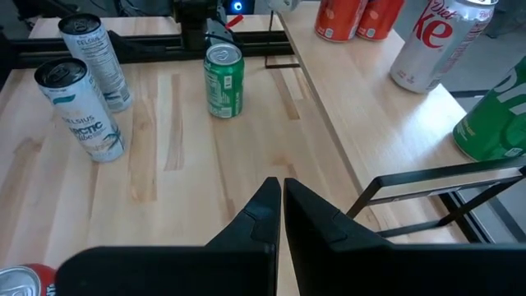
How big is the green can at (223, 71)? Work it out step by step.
Physical size ≈ 12.5 cm
Edges: (223, 43), (223, 117)
Size in pixels = 117 - 43 = 74 px
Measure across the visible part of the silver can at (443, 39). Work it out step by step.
Physical size ≈ 6.3 cm
Edges: (416, 22), (463, 52)
Size in pixels = sqrt((463 - 416)^2 + (52 - 22)^2) = 56 px
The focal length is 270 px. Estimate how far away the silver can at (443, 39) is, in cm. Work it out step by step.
Depth = focal length * physical size / size in pixels = 270 * 6.3 / 56 = 30.4 cm
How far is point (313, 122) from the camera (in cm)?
51.4
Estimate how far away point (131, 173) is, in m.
0.412
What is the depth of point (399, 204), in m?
0.424
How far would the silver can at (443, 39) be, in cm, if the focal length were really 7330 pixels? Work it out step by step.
Depth = focal length * physical size / size in pixels = 7330 * 6.3 / 56 = 824.6 cm
